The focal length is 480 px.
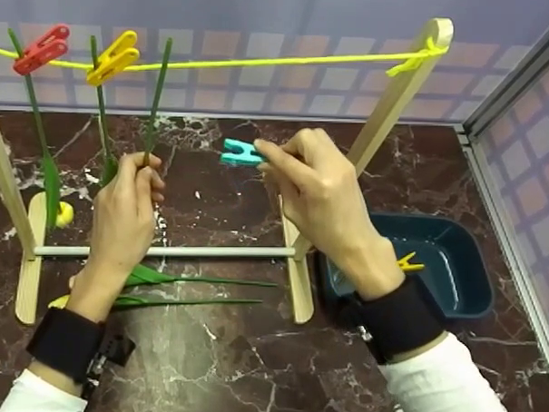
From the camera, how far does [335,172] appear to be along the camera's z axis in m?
0.437

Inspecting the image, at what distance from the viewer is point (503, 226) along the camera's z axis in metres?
1.033

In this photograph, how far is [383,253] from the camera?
475 millimetres

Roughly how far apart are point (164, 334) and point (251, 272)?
0.175m

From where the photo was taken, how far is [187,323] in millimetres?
715

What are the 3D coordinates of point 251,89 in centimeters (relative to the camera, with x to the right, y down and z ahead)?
(-4.4, -22.3, 92.7)

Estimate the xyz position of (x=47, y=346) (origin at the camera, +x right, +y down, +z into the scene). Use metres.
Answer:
(-0.209, 0.133, 0.412)

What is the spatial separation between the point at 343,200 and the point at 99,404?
445 mm

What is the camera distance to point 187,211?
811mm

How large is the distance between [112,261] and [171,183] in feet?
1.301

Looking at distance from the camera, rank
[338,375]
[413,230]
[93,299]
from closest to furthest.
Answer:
[93,299], [338,375], [413,230]

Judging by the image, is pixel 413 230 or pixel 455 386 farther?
pixel 413 230

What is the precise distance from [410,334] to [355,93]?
61.8 cm

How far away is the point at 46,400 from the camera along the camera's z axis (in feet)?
1.310

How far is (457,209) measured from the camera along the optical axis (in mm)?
956

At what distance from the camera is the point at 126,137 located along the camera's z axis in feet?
2.819

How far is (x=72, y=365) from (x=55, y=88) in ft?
2.039

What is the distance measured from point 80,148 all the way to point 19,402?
536mm

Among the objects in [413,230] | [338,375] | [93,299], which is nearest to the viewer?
[93,299]

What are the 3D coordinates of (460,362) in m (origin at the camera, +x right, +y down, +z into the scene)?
(0.156, 0.136, 0.469)

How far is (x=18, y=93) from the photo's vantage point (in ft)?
2.811
